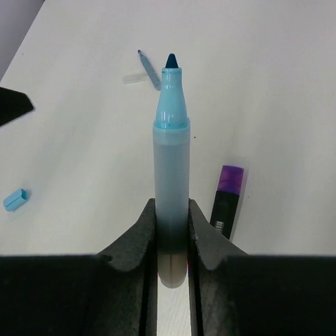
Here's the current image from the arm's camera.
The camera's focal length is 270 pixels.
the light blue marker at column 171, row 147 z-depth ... 0.099 m.
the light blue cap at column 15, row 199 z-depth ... 0.457 m.
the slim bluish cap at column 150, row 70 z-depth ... 0.447 m.
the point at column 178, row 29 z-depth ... 0.464 m.
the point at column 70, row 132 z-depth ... 0.482 m.
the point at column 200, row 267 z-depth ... 0.063 m.
